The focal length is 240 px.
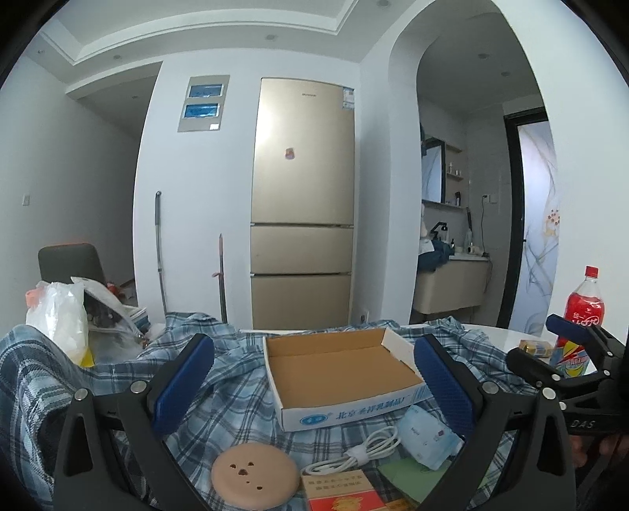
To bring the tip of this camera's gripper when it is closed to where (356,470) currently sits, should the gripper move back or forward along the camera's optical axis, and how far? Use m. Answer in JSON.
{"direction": "forward", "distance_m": 0.031}

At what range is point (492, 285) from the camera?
68.33 inches

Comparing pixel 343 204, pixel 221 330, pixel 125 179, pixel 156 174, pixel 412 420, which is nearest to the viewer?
pixel 412 420

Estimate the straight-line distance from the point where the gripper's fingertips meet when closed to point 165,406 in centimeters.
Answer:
8.9

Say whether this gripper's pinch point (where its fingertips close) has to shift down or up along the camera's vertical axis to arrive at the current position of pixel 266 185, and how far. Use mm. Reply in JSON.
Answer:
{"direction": "up", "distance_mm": 416}

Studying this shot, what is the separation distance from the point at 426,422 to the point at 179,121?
6.540ft

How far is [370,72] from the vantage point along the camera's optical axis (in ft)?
4.565

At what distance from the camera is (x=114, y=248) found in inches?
97.88

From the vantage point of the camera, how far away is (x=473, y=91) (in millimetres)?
1382

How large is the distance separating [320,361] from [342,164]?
104.1cm

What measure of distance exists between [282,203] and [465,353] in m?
0.997

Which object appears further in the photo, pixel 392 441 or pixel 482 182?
pixel 482 182

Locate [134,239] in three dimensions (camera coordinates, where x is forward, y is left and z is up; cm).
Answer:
(140.1, 131.7, 18.4)

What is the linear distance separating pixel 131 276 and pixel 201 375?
13.201ft

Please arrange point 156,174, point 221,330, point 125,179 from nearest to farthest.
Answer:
point 221,330, point 156,174, point 125,179

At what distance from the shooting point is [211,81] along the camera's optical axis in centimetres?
131.5

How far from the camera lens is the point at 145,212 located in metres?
1.393

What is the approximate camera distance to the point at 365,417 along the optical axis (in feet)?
0.820

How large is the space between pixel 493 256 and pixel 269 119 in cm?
206.3

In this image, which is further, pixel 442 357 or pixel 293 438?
pixel 293 438

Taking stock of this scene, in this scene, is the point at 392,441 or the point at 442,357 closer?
the point at 442,357

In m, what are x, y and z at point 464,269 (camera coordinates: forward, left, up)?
(1.523, -1.097, -0.031)

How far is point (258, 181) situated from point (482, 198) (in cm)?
200.4

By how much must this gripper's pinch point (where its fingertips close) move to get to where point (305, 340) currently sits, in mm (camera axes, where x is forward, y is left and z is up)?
(277, 16, -97)

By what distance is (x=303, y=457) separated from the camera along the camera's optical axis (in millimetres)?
192

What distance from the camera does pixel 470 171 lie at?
6.262 ft

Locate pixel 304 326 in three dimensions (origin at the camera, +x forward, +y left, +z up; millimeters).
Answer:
(1264, 56, -325)
